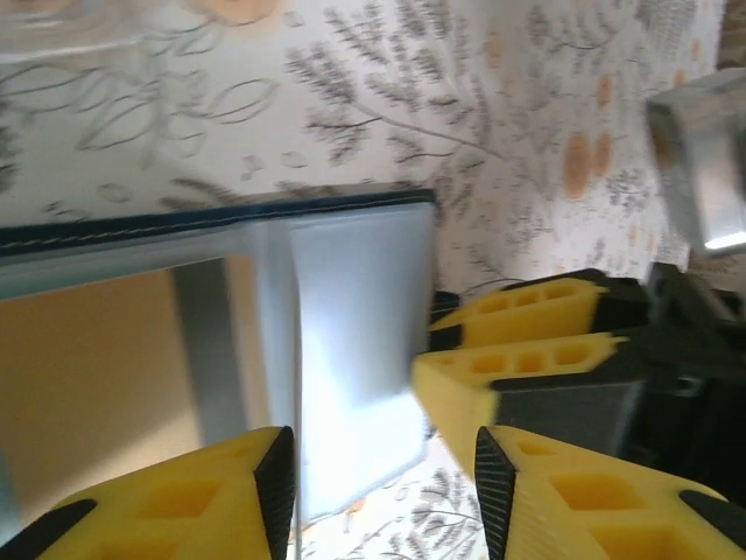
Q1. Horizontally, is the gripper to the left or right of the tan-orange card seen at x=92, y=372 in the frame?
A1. right

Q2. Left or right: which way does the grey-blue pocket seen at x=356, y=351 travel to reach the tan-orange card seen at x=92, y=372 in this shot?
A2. left

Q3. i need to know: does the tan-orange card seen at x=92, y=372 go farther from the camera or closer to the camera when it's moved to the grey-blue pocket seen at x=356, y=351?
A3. farther

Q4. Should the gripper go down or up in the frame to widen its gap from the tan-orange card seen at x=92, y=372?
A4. down

